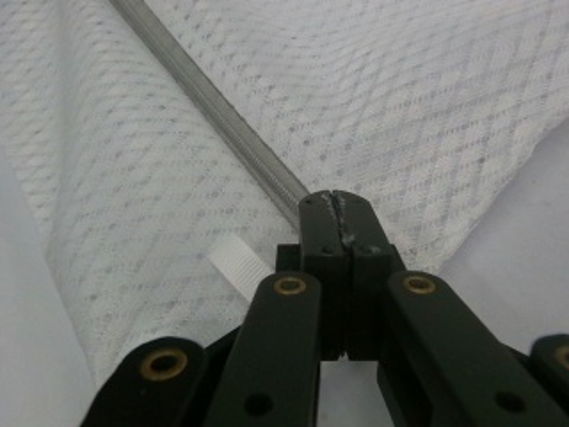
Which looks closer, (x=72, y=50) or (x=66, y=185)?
(x=66, y=185)

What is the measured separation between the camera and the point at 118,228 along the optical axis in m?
0.106

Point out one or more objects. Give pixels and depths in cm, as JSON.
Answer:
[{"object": "zipper", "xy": [207, 93], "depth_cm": 13.6}]

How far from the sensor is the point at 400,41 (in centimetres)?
13.5

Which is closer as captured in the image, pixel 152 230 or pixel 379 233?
pixel 379 233

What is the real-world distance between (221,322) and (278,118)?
6.2cm

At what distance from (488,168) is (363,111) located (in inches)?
1.48

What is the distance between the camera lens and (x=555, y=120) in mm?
94

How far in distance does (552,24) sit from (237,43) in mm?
103

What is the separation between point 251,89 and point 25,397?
116mm

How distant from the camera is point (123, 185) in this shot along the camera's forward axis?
4.42 inches

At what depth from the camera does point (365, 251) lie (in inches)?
2.89

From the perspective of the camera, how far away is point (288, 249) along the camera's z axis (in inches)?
3.39

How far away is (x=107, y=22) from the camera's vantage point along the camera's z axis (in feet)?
0.552

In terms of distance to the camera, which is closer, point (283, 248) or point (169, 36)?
point (283, 248)

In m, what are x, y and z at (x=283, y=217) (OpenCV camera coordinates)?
(0.000, 0.001, 0.103)

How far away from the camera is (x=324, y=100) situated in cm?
11.9

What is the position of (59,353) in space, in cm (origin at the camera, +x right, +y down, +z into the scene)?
(-6.8, 4.3, 12.2)
